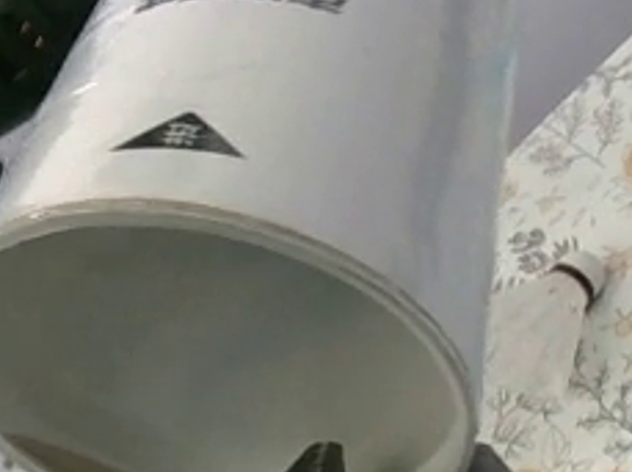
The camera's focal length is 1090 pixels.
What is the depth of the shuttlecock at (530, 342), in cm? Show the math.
Actual size ≈ 7.2 cm
Endpoints: (513, 390), (560, 260)
Size in the image = √((560 − 513)² + (390 − 260)²) = 138 px
Depth = focal length × actual size ÷ size in the image = 1090 × 7.2 ÷ 138 = 56.9 cm
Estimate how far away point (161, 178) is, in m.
0.105
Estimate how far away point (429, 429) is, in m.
0.135
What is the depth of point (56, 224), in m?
0.106
